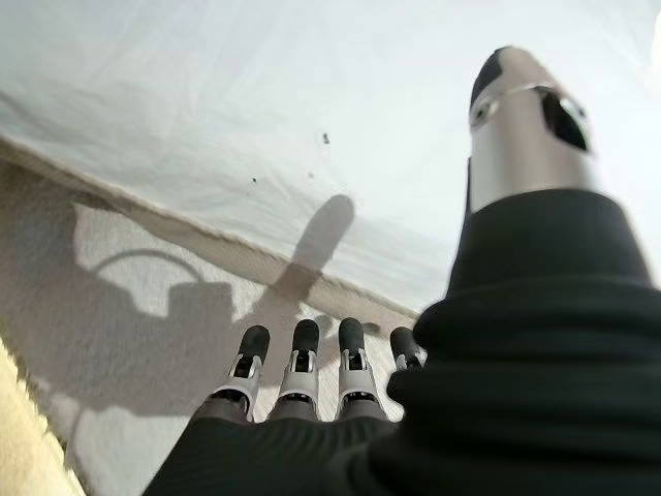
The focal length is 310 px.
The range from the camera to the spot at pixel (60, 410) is 166 mm.
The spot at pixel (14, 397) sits 169 mm from the camera.
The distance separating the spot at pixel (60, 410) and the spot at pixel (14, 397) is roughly 29 mm.
